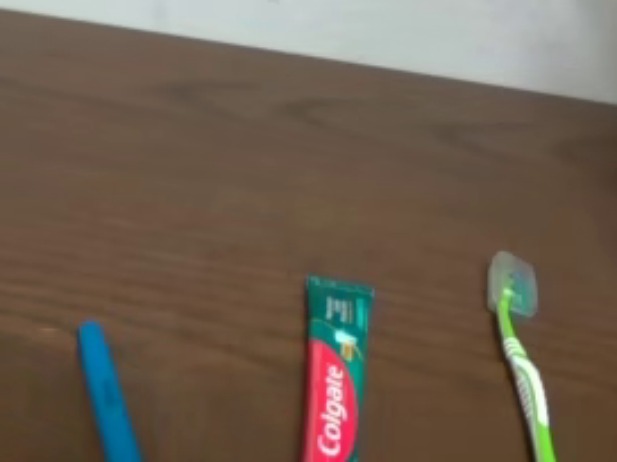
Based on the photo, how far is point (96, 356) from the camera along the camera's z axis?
0.301 meters

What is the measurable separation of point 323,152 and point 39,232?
0.639 feet

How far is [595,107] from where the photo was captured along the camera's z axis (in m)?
0.638

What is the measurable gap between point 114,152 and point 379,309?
0.617 ft

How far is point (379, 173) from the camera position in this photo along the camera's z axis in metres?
0.481

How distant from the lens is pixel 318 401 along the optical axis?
11.60 inches

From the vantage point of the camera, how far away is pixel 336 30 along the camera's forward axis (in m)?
0.596

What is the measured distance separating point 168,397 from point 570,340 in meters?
0.207

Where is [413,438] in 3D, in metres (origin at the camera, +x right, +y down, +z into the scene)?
(0.044, 0.086, 0.316)

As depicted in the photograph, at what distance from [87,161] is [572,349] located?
28.5 centimetres

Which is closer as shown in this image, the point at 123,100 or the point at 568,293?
the point at 568,293

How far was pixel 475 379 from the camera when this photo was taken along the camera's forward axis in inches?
13.74

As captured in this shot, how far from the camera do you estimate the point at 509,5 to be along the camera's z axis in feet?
1.929

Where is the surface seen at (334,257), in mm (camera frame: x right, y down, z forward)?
(14, 14, 402)

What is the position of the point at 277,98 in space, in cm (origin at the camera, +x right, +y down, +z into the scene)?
(-2.3, -9.8, 53.7)

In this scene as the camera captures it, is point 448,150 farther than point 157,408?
Yes

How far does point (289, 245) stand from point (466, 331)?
10.2 centimetres

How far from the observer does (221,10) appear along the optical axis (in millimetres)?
581

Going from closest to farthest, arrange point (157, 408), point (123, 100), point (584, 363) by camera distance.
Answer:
point (157, 408), point (584, 363), point (123, 100)

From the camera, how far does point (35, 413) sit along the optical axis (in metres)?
0.288

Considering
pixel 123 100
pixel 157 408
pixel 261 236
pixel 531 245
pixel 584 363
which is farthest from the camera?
pixel 123 100

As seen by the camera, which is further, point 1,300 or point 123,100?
point 123,100

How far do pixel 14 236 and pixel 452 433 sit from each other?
0.228 meters
